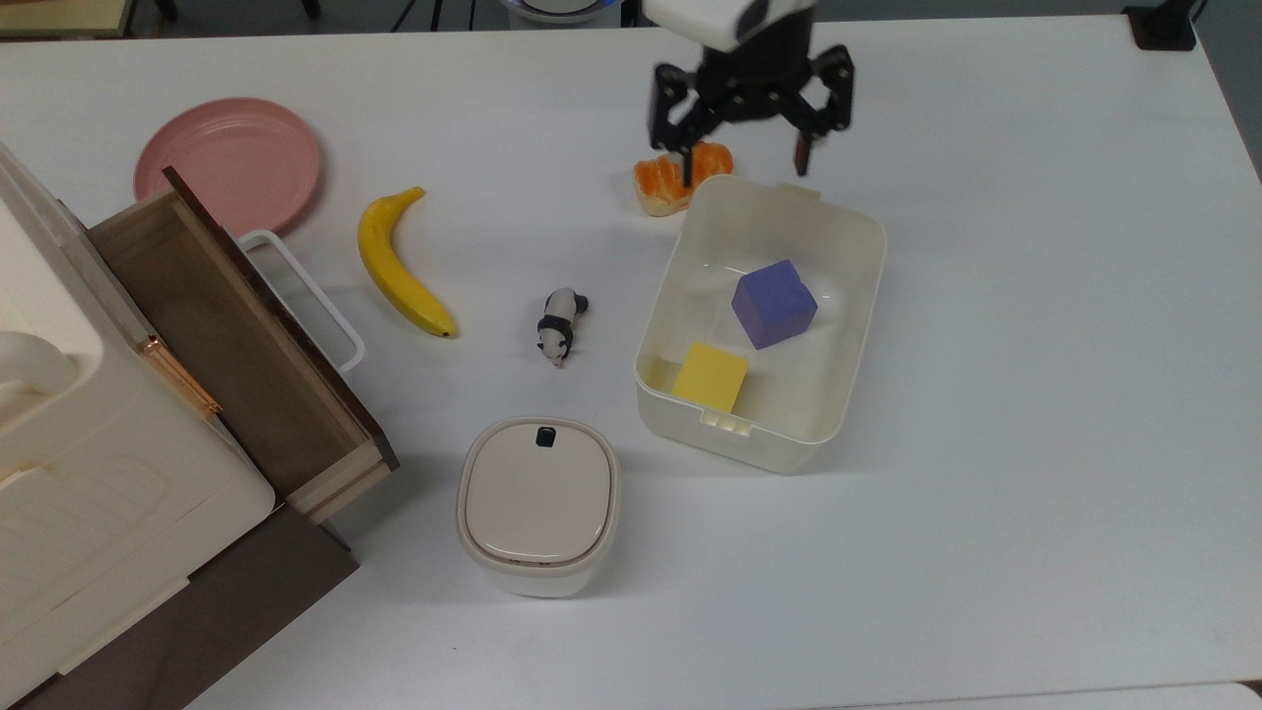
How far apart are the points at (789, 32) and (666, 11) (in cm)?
9.2
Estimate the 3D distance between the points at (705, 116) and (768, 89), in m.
0.049
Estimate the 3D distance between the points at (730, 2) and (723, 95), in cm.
12.4
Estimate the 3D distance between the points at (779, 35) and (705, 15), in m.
0.079
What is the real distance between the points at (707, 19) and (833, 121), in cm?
18.6
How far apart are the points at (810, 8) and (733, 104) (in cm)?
8.6
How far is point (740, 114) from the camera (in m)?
0.645
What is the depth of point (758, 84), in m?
0.626
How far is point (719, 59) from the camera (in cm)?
59.2
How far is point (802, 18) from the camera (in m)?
0.565
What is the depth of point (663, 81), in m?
0.622
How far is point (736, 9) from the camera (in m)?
0.507
